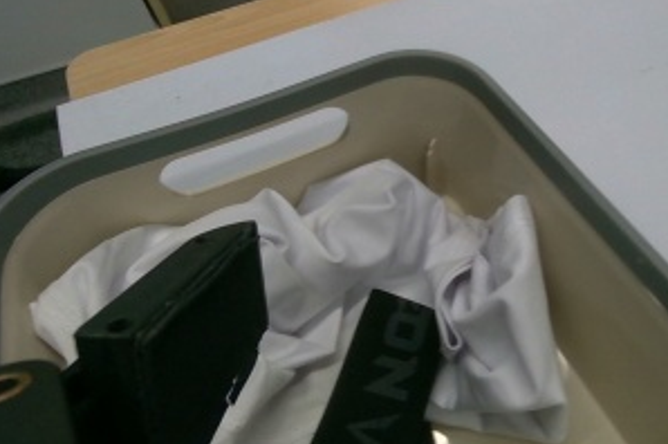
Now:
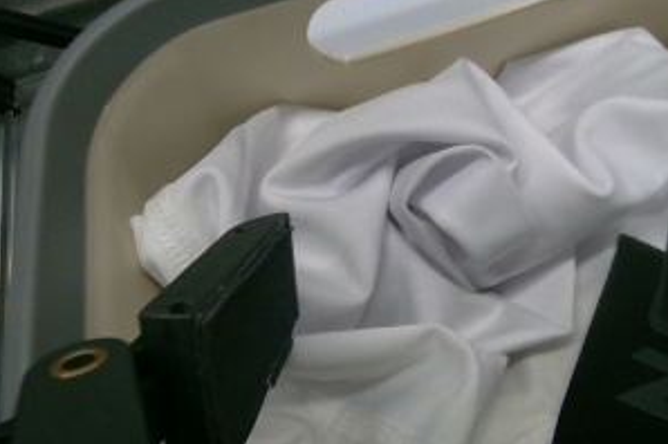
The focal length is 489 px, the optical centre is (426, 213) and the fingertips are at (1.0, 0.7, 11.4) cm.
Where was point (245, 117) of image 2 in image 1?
[118, 235]
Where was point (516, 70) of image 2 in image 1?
[315, 190]
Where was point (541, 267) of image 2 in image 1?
[322, 315]
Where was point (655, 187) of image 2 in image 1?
[381, 255]
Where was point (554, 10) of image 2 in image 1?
[331, 152]
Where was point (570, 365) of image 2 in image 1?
[336, 375]
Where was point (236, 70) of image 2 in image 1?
[110, 206]
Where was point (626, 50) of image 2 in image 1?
[373, 174]
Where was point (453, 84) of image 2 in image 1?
[257, 203]
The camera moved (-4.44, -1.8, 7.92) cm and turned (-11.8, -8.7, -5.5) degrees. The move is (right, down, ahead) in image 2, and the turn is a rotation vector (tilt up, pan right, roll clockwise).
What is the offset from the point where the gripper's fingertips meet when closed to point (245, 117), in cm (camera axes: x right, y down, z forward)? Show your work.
Match in image 1: (118, 235)
Lens distortion: small, but there's too little parallax to triangulate reliably
Depth ≈ 13.8 cm
Right of the camera = (x − centre x) × depth ÷ focal length = (245 − 426) × 13.8 ÷ 489 = -5.1 cm
Down from the camera = (y − centre y) × depth ÷ focal length = (117 − 213) × 13.8 ÷ 489 = -2.7 cm
Offset = (right, down, depth) − fingertips = (-5.1, -2.7, 13.8) − (1.0, 0.7, 11.4) = (-6.1, -3.4, 2.4) cm
Is that point where the fingertips would close? no
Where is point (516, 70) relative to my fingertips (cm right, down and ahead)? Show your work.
Match in image 1: (315, 190)
Lens distortion: small
With the camera's turn undone = (315, 190) rotated by (11.8, 8.7, 5.5) degrees = (396, 81)
Shift in x = 396 − 516 = -120 px
Pixels from centre = 396 − 426 = -30 px
Depth = (focal length × move right − pixels from centre × move ahead) ÷ shift = (489 × (-4.44) − (-30) × 7.92) ÷ (-120) = (-2171.16 − (-237.6)) ÷ (-120) = -1933.56 ÷ (-120) = 16.1 cm
Right of the camera = (x − centre x) × depth ÷ focal length = (516 − 426) × 16.1 ÷ 489 = 3.0 cm
Down from the camera = (y − centre y) × depth ÷ focal length = (70 − 213) × 16.1 ÷ 489 = -4.7 cm
Offset = (right, down, depth) − fingertips = (3.0, -4.7, 16.1) − (1.0, 0.7, 11.4) = (2.0, -5.4, 4.7) cm
Is that point where the fingertips would close? no
